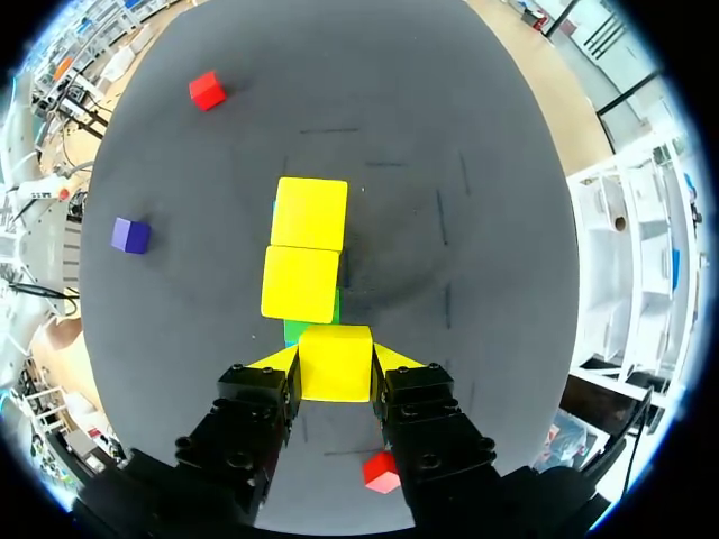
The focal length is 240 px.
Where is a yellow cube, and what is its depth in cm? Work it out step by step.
Position in the image: (310, 207)
Endpoints: (274, 209), (345, 216)
Size in the image = sqrt((345 - 274)**2 + (216 - 209)**2) = 71 px
Real size ~ 3.0 cm
Depth = focal length * real size / size in the image = 240 * 3.0 / 71 = 10.1 cm
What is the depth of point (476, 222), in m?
0.187
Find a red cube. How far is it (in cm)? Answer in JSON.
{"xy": [206, 90], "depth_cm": 16.3}
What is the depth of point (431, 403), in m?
0.060
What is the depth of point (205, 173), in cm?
18.5
